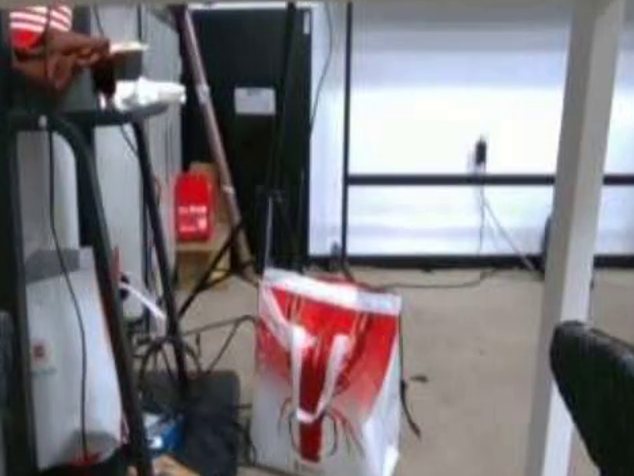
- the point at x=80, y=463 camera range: 3.7 ft
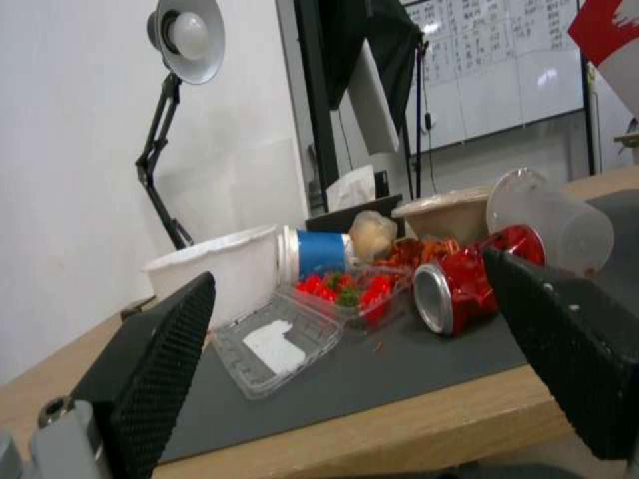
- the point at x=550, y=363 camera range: 0.3 ft
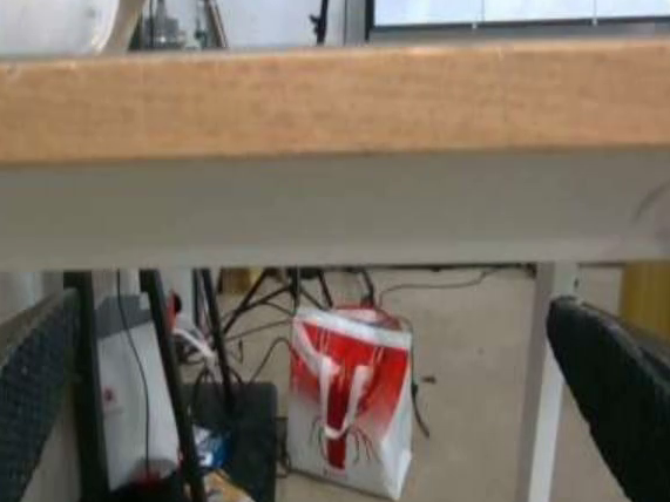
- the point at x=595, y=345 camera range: 0.4 ft
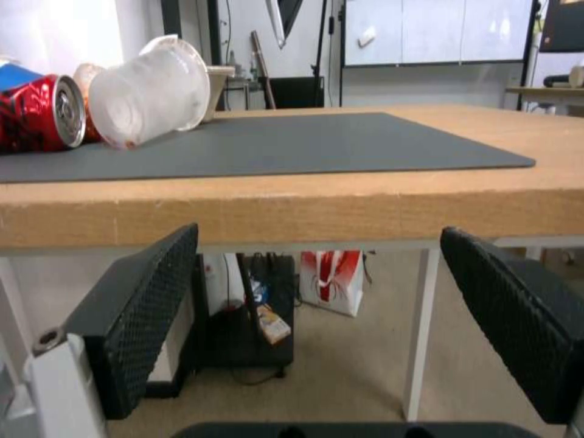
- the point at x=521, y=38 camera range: 7.6 ft
